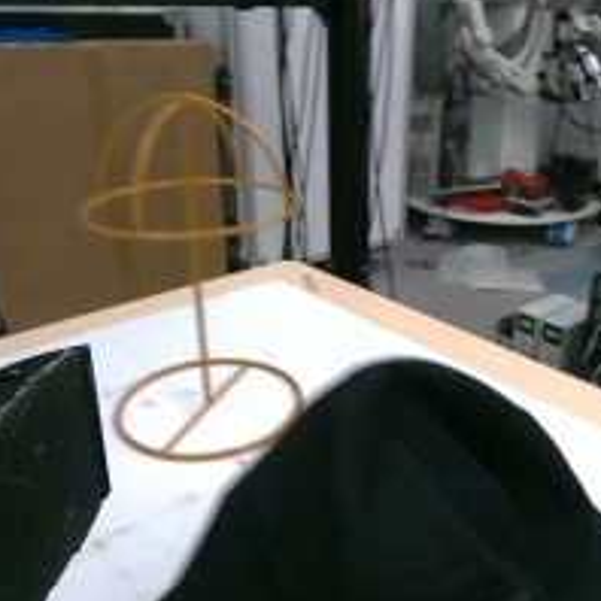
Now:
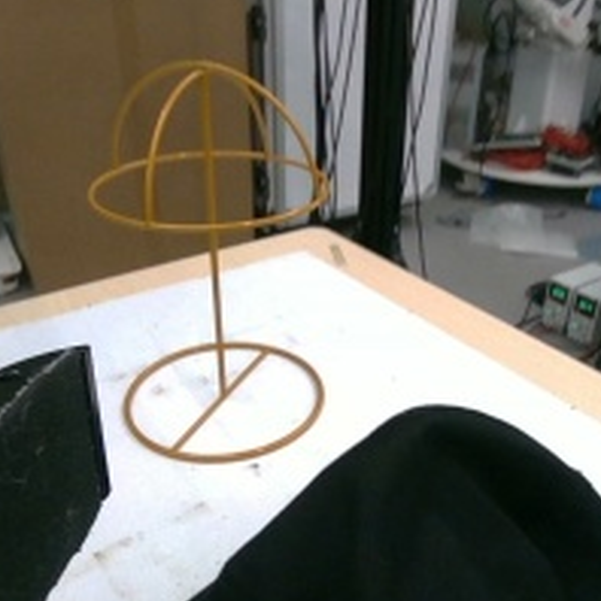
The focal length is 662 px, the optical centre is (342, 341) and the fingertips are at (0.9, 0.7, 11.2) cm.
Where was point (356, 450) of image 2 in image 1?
[334, 391]
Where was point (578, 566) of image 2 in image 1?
[531, 496]
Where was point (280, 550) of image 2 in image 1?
[271, 477]
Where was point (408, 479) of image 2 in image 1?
[374, 408]
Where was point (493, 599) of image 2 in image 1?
[455, 512]
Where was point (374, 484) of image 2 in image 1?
[348, 413]
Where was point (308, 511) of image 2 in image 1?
[292, 444]
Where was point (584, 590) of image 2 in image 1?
[535, 514]
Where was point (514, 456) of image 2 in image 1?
[468, 398]
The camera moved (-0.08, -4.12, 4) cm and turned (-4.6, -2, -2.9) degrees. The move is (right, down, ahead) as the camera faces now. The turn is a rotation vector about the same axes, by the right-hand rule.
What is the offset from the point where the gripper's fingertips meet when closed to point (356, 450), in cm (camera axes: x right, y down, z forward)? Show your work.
Same point in image 1: (334, 391)
Lens distortion: small
Corrected for the turn = (334, 391) rotated by (4.6, 2, 2.9) degrees = (356, 338)
Shift in y = 338 - 450 = -112 px
Pixels from centre = 338 - 341 = -3 px
Depth = (focal length × move down - pixels from centre × move ahead) / shift = (662 × (-4.12) - (-3) × 4) / (-112) = (-2727.44 - (-12)) / (-112) = -2715.44 / (-112) = 24.2 cm
Right of the camera = (x - centre x) × depth / focal length = (356 - 342) × 24.2 / 662 = 0.5 cm
Down from the camera = (y - centre y) × depth / focal length = (450 - 341) × 24.2 / 662 = 4.0 cm
Offset = (right, down, depth) - fingertips = (0.5, 4.0, 24.2) - (0.9, 0.7, 11.2) = (-0.4, 3.3, 13.0) cm
Would closing now pinch that exact spot? no
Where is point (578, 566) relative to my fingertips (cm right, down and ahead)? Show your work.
Same point in image 1: (531, 496)
Lens distortion: small
Corrected for the turn = (531, 496) rotated by (4.6, 2, 2.9) degrees = (546, 452)
Shift in y = 452 - 566 = -114 px
Pixels from centre = 452 - 341 = 111 px
Depth = (focal length × move down - pixels from centre × move ahead) / shift = (662 × (-4.12) - 111 × 4) / (-114) = (-2727.44 - 444) / (-114) = -3171.44 / (-114) = 27.8 cm
Right of the camera = (x - centre x) × depth / focal length = (578 - 342) × 27.8 / 662 = 9.9 cm
Down from the camera = (y - centre y) × depth / focal length = (566 - 341) × 27.8 / 662 = 9.4 cm
Offset = (right, down, depth) - fingertips = (9.9, 9.4, 27.8) - (0.9, 0.7, 11.2) = (9.0, 8.7, 16.6) cm
Would closing now pinch that exact spot? no
